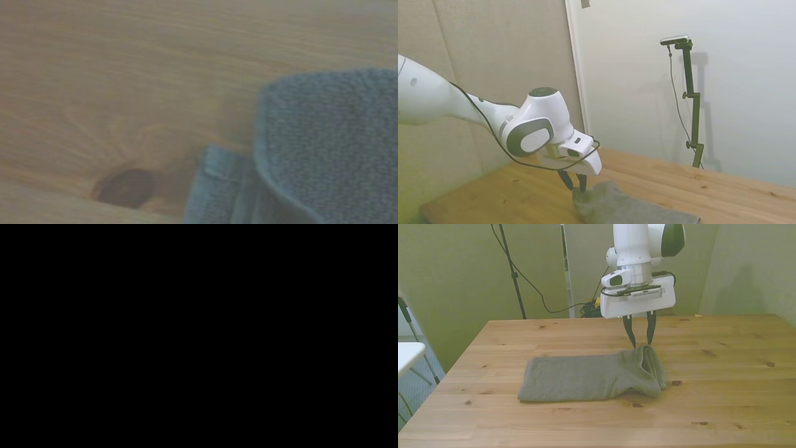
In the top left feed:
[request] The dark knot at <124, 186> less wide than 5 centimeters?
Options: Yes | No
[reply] Yes
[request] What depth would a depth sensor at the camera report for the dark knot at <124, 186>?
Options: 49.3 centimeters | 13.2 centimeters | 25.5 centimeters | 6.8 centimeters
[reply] 25.5 centimeters
